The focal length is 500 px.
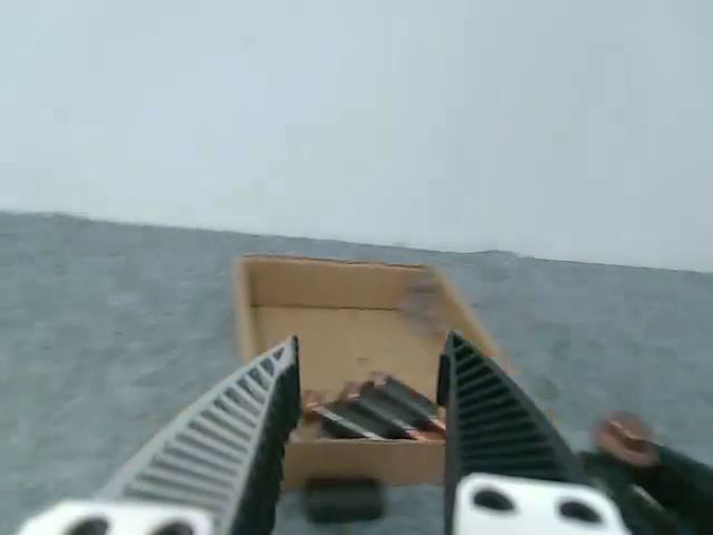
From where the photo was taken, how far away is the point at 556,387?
352 millimetres

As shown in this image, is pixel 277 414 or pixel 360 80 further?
pixel 360 80

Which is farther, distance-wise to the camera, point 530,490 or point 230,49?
point 230,49

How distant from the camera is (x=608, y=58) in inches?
17.37

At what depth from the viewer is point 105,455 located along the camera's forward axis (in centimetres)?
23.8

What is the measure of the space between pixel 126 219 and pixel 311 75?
196mm

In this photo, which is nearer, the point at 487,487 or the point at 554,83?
the point at 487,487

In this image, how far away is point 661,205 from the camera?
0.55 metres

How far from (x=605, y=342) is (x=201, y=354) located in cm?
31.9

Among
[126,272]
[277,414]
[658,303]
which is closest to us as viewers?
[277,414]

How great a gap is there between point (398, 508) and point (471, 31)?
1.154ft

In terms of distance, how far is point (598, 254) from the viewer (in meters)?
0.57

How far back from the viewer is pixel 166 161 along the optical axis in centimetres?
40.7

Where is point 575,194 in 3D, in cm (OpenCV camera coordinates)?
(22.6, -7.8, 51.6)

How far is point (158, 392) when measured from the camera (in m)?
0.28

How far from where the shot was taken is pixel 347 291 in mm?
365

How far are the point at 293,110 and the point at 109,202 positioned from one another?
169mm

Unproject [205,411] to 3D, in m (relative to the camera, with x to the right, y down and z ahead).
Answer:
(-0.027, 0.026, 0.093)

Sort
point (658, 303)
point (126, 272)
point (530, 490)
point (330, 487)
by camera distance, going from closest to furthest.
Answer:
point (530, 490), point (330, 487), point (126, 272), point (658, 303)

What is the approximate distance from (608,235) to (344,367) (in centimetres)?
38.5

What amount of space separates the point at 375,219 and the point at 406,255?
46mm

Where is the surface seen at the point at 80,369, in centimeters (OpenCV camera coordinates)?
(-15.2, 5.5, 28.0)

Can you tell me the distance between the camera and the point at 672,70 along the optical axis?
461 mm
